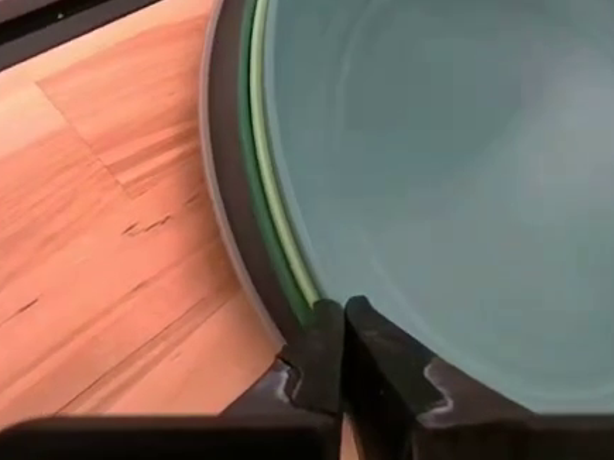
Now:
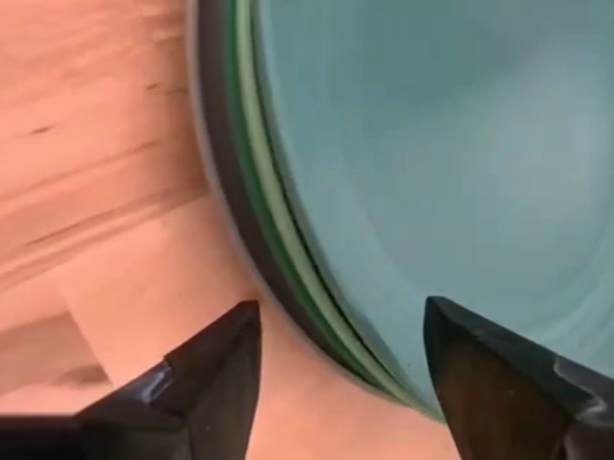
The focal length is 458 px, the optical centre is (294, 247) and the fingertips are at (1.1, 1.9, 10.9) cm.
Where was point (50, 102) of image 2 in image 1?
[31, 275]
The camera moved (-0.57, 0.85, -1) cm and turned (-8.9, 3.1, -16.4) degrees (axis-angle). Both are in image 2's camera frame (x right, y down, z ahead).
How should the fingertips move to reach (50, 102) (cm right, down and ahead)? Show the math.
Match in image 1: (31, 275)
Lens distortion: small
Without the rotation = (31, 275) rotated by (8.9, -3.1, 16.4) degrees = (6, 121)
Disparity in x = 6 − 50 = -44 px
Pixels from centre = 6 − 294 = -288 px
Depth = (focal length × move right − pixels from centre × move ahead) ÷ disparity = (458 × (-0.57) − (-288) × (-1)) ÷ (-44) = (-261.06 − 288) ÷ (-44) = -549.06 ÷ (-44) = 12.5 cm
Right of the camera = (x − centre x) × depth ÷ focal length = (50 − 294) × 12.5 ÷ 458 = -6.7 cm
Down from the camera = (y − centre y) × depth ÷ focal length = (102 − 247) × 12.5 ÷ 458 = -4.0 cm
From the fingertips = (right, down, depth) − fingertips = (-6.7, -4.0, 12.5) − (1.1, 1.9, 10.9) = (-7.8, -5.9, 1.6) cm
Between the fingers? no
